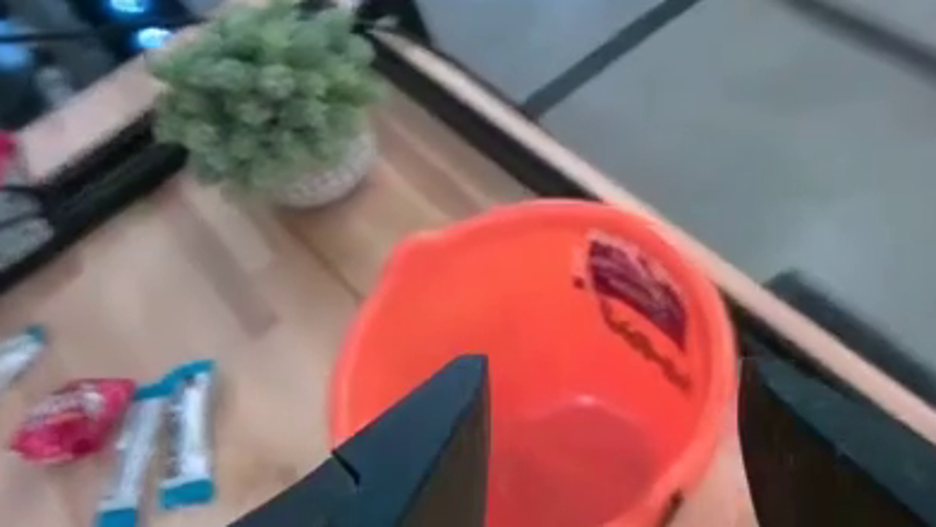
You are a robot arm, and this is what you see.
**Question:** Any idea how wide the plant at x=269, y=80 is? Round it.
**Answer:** Around 6 inches, I'd say.

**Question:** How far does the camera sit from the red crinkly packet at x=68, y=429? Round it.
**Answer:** Its depth is about 19 inches.

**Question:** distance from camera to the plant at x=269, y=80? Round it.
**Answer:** Around 19 inches.

